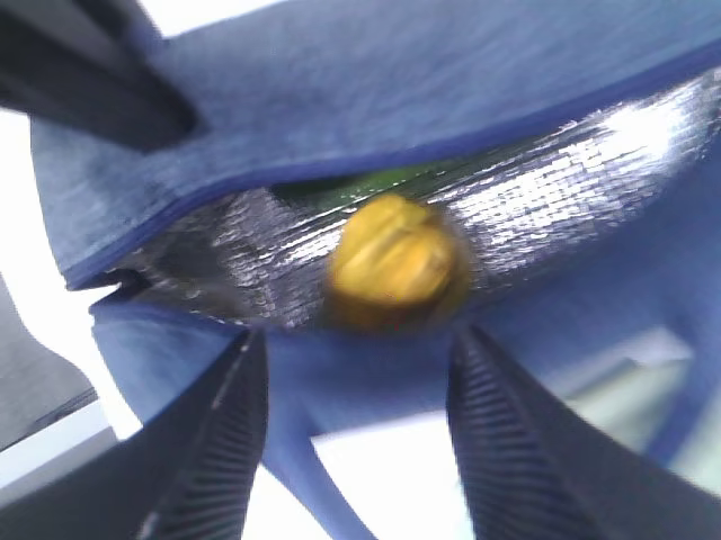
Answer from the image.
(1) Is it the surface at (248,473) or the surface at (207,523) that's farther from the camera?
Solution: The surface at (248,473).
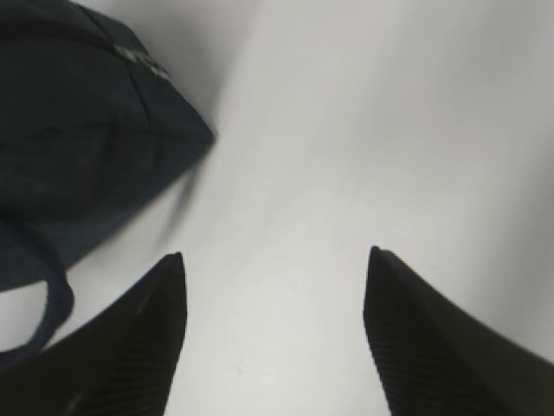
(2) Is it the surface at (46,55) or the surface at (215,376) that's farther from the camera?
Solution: The surface at (215,376).
